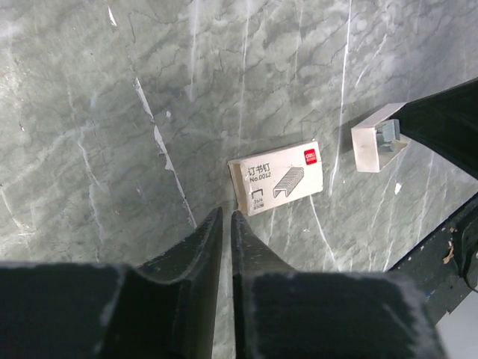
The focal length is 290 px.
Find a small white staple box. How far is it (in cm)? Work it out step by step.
Location: (272, 179)
Edge pixels: (271, 151), (284, 202)
Apparent size = sqrt((284 - 271)**2 + (202 - 151)**2) = 53 px
True size ~ 2.9 cm
Distance = focal length * true size / apparent size = 290 * 2.9 / 53 = 15.9 cm
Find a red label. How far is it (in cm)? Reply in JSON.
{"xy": [311, 158], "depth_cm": 16.8}
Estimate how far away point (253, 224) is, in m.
0.178
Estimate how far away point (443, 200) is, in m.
0.291
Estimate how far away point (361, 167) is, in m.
0.191
